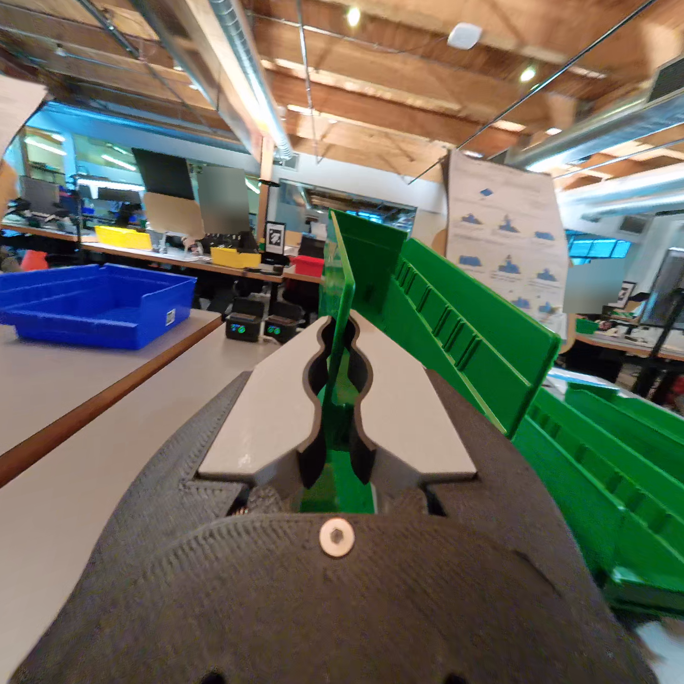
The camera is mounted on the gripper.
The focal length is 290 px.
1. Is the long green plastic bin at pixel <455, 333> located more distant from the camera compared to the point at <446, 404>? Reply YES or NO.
YES
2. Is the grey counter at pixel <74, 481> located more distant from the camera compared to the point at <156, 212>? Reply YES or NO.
NO
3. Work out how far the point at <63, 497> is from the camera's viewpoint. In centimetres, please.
25
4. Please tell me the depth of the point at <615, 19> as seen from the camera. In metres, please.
2.65
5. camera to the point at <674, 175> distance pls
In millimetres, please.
4350
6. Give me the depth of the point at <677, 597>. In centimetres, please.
22
